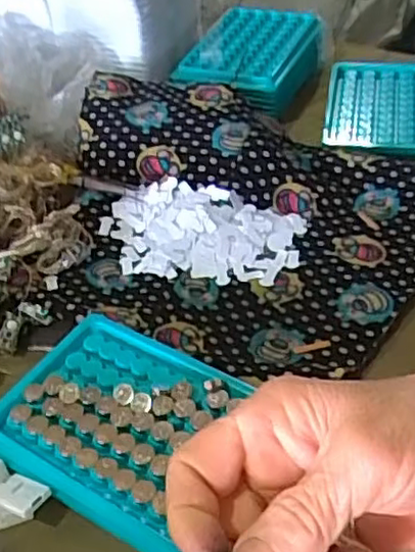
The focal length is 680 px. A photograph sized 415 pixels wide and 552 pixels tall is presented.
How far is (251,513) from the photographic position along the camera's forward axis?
23.9 centimetres

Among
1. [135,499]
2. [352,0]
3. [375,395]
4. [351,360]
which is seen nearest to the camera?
[375,395]

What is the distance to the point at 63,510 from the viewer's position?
0.327 m

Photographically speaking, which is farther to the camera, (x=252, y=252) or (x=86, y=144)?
(x=86, y=144)

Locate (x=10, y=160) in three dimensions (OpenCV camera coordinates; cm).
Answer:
(-14.7, -8.6, 50.6)

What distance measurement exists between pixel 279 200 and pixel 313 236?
3.9cm

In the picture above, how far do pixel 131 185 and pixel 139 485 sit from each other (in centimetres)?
26.5

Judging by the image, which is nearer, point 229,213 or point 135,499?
point 135,499

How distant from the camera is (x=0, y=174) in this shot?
477 millimetres

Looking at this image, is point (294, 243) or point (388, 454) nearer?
point (388, 454)

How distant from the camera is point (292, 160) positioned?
1.665 feet

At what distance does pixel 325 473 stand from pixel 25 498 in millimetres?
172

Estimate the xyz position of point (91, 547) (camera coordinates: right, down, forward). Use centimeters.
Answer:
(-5.6, 13.1, 31.4)

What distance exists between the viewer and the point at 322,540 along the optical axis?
8.24 inches

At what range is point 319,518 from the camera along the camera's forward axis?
0.208 meters

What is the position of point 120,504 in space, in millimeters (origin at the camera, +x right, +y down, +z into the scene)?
(-41, 107, 306)

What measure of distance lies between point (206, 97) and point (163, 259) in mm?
152

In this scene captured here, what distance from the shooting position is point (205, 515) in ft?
0.729

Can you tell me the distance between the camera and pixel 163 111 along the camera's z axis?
521 mm

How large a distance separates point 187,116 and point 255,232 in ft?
0.359

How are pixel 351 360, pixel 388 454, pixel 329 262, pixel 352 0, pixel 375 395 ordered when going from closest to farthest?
pixel 388 454 < pixel 375 395 < pixel 351 360 < pixel 329 262 < pixel 352 0

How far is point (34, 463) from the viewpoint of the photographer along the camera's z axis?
1.076 ft

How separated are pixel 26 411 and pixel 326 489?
0.607 feet
